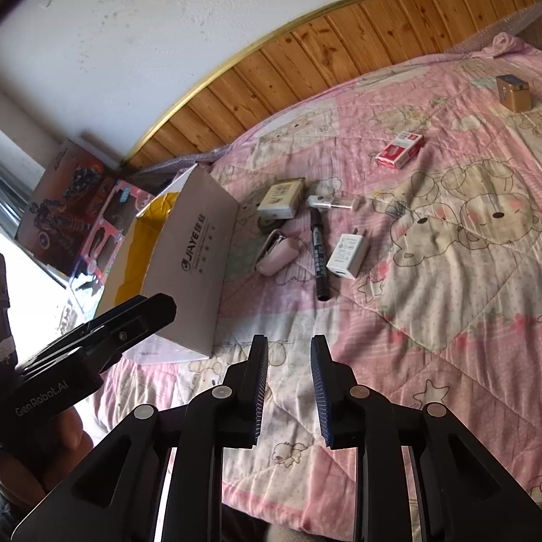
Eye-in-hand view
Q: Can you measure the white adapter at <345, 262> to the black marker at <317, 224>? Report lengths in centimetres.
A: About 8 centimetres
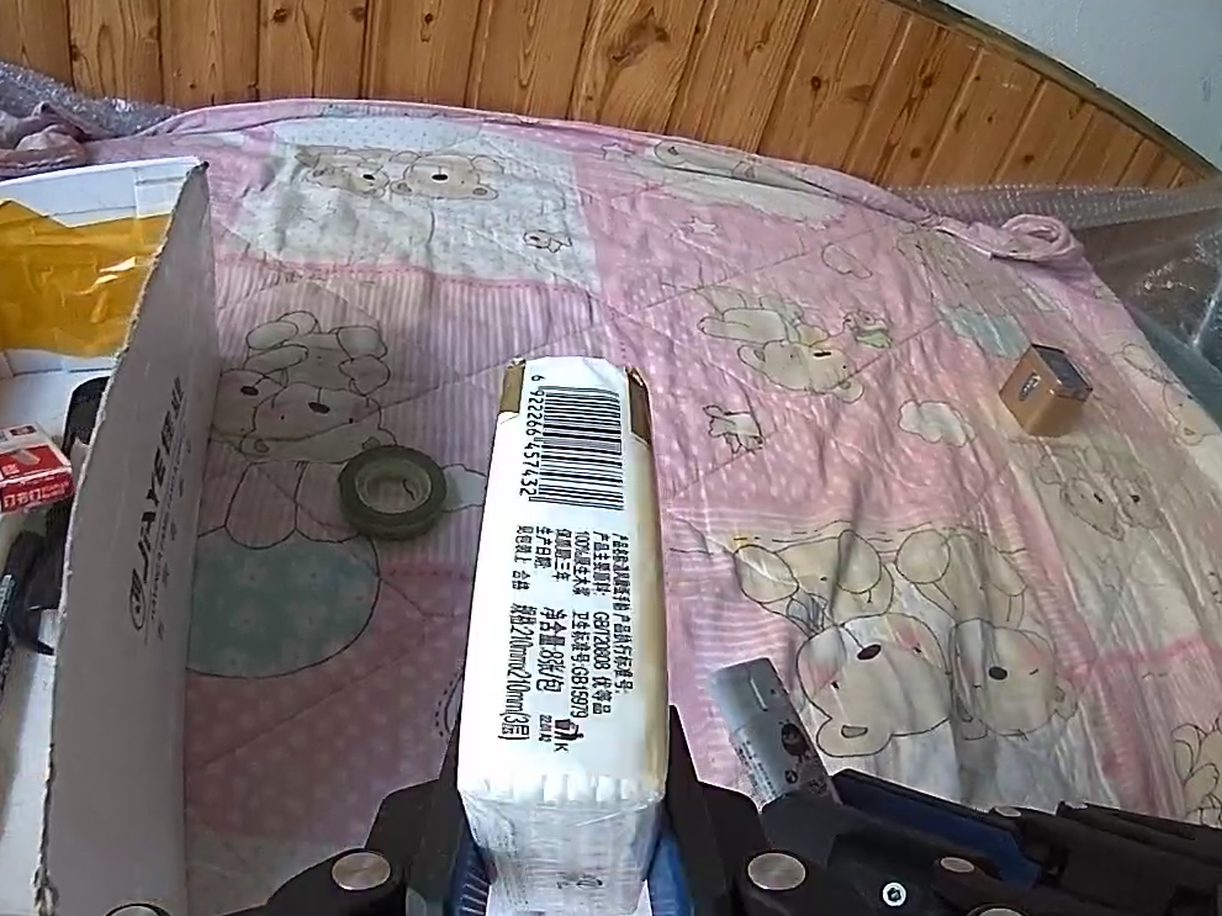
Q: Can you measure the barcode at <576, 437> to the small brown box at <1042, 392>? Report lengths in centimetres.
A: About 51 centimetres
